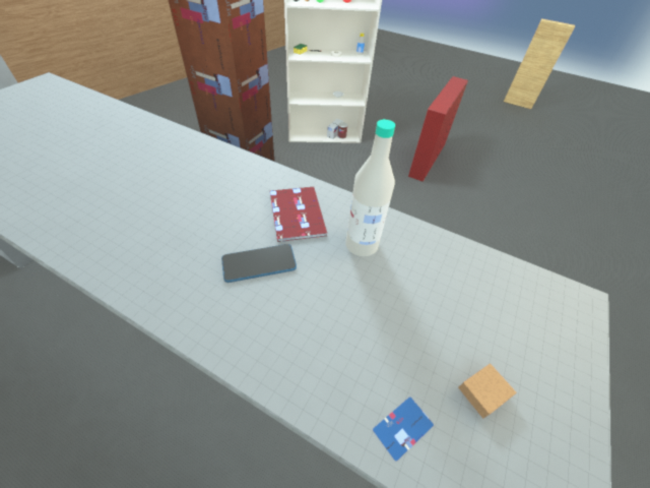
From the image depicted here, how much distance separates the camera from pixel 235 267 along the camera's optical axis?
0.712m

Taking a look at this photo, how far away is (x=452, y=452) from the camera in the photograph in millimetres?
515

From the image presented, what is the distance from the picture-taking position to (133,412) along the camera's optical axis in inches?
53.18

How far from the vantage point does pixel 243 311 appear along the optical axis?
2.148 ft

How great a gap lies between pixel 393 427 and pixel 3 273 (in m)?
2.145

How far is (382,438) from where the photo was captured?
20.55 inches

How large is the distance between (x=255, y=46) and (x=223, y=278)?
4.992ft

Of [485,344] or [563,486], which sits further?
[485,344]

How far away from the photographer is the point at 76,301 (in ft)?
5.449

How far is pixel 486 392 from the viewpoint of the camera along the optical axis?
1.807 feet

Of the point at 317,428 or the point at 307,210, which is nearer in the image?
the point at 317,428

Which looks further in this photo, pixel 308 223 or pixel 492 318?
pixel 308 223

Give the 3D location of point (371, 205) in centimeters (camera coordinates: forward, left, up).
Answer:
(64.6, -8.8, 7.3)

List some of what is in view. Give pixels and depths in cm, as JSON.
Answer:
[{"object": "phone", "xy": [258, 262], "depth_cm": 72.4}, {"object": "bottle", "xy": [372, 195], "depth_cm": 62.8}, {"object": "box", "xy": [486, 390], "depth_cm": 55.3}, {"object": "book", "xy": [297, 214], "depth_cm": 82.5}]

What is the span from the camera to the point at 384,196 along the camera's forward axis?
63.4cm

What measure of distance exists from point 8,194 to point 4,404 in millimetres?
1043

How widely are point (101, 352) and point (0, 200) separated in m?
0.925

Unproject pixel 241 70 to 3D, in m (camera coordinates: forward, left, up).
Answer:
(1.725, 0.428, 0.885)
